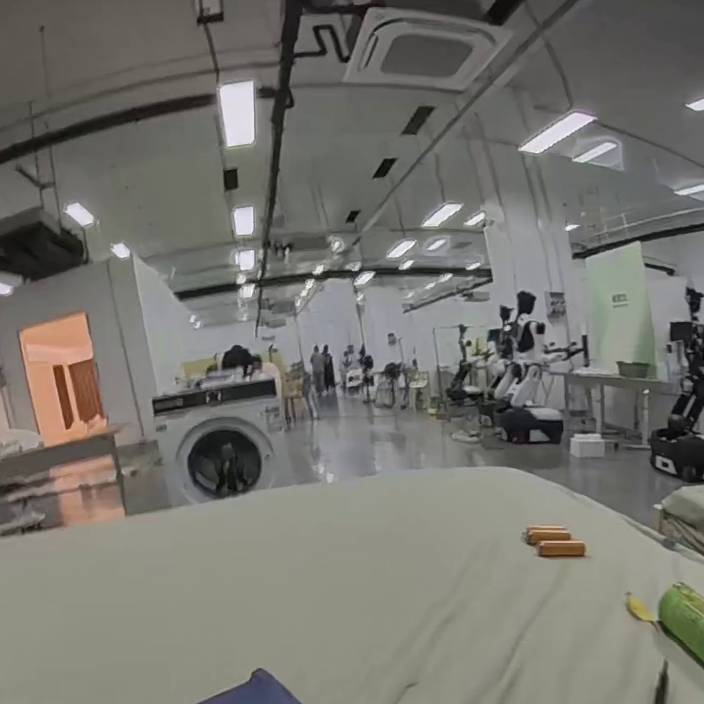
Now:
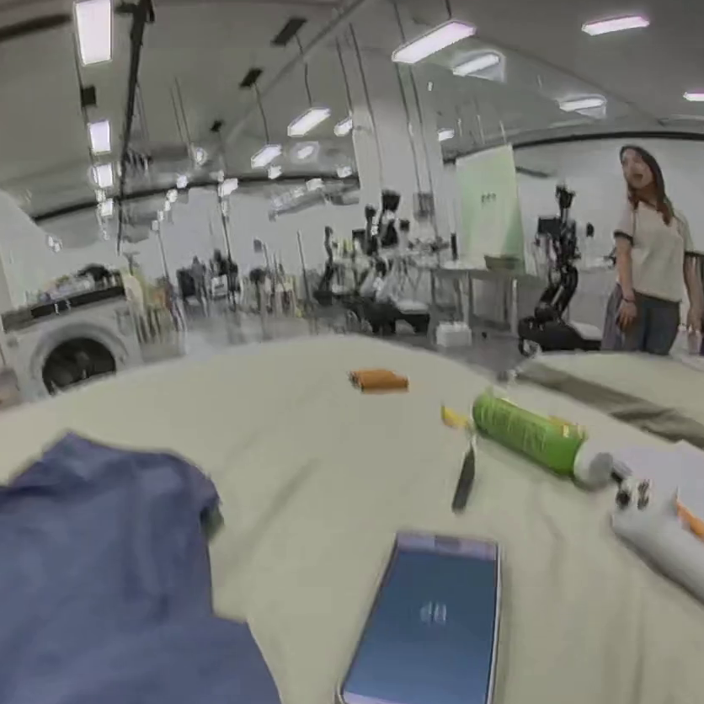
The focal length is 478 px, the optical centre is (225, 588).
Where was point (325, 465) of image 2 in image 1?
[523, 671]
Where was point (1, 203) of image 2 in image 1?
[147, 277]
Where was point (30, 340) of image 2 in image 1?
[178, 427]
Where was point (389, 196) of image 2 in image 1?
[524, 297]
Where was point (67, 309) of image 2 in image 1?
[217, 401]
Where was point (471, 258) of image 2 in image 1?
[603, 364]
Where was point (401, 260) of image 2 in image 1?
[536, 365]
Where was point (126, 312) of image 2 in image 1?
[275, 410]
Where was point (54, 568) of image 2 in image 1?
out of view
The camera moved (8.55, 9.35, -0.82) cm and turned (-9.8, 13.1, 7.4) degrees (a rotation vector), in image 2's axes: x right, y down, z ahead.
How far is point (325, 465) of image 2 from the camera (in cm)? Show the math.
Same point in image 1: (523, 671)
Lens distortion: too large to triangulate
Depth by eye: about 44.1 cm
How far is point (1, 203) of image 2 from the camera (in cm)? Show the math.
Same point in image 1: (147, 277)
Lens distortion: too large to triangulate
Depth by eye: about 506.3 cm
